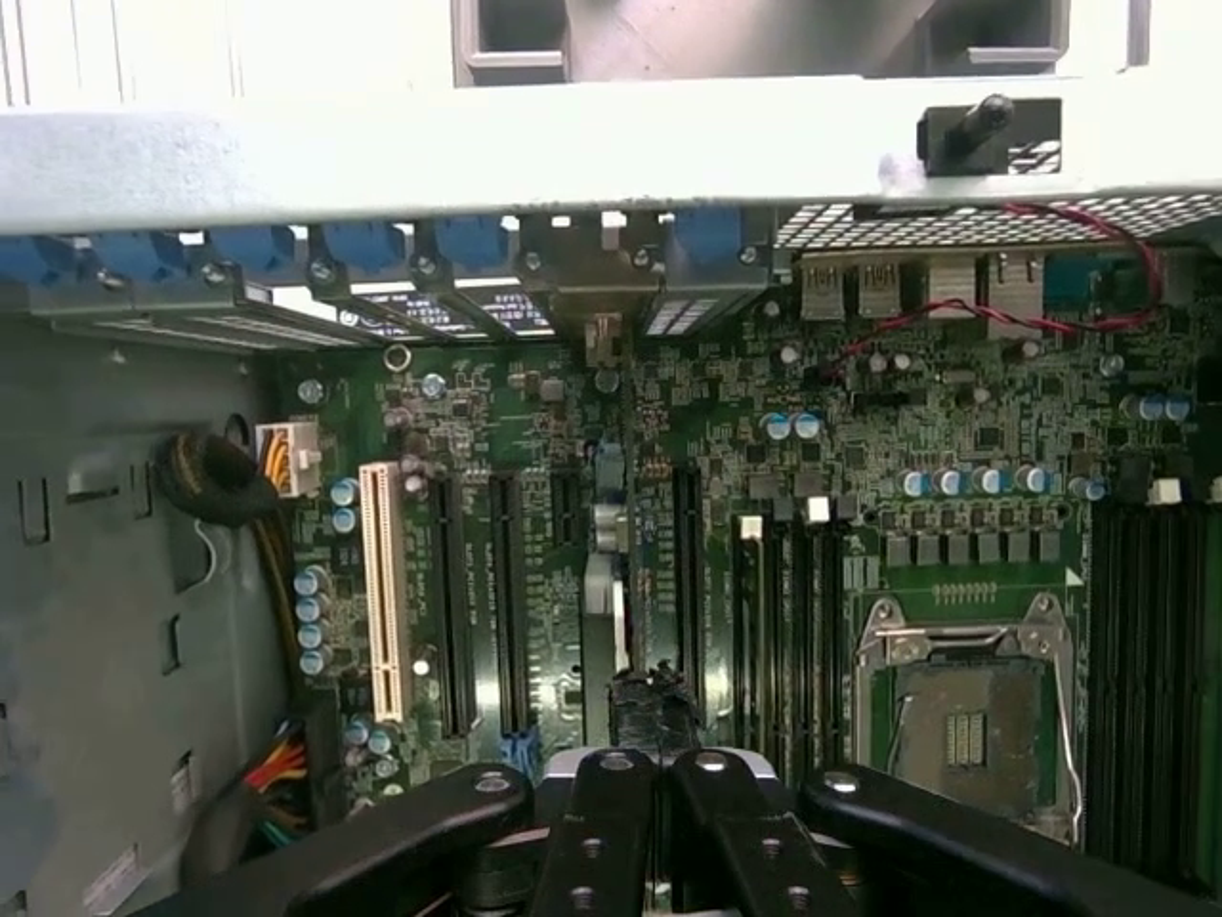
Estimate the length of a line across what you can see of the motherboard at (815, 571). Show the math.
True size ≈ 31.4 cm
Edges: (296, 565), (1208, 577)
Apparent size = sqrt((1208 - 296)^2 + (577 - 565)^2) = 912 px
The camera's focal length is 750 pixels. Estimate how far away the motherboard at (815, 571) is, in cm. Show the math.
Distance from the camera = focal length * true size / apparent size = 750 * 31.4 / 912 = 25.8 cm
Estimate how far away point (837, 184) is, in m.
0.102
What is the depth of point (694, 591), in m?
0.256
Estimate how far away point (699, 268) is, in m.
0.142
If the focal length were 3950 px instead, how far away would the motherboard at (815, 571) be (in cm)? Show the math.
Distance from the camera = focal length * true size / apparent size = 3950 * 31.4 / 912 = 136.0 cm
